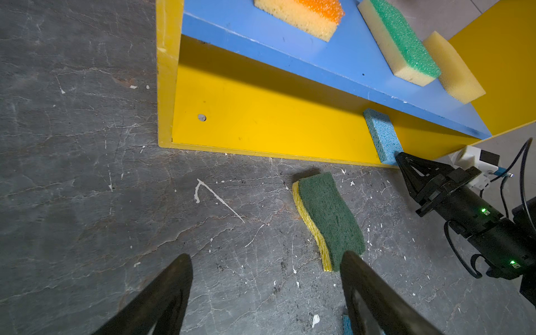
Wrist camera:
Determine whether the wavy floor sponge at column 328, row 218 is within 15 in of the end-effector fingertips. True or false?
True
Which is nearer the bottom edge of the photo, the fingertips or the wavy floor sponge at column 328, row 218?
The fingertips are closer to the bottom edge than the wavy floor sponge at column 328, row 218.
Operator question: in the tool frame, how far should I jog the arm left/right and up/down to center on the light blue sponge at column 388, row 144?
It's 9.8 in to the right and 2.3 in down.
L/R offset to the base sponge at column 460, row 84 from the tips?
Estimate: 11.1 in to the right.
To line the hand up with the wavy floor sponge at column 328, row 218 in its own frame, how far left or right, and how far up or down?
To line the gripper up with the wavy floor sponge at column 328, row 218 in its own frame, it should move 3.1 in to the right and 3.3 in down.
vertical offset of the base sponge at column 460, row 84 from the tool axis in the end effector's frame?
The gripper's vertical error to the base sponge at column 460, row 84, expressed in its own frame, is 2.3 in up.
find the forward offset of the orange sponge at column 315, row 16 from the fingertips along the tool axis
I'd say 4.4 in.
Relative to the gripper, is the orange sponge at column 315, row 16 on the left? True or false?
False
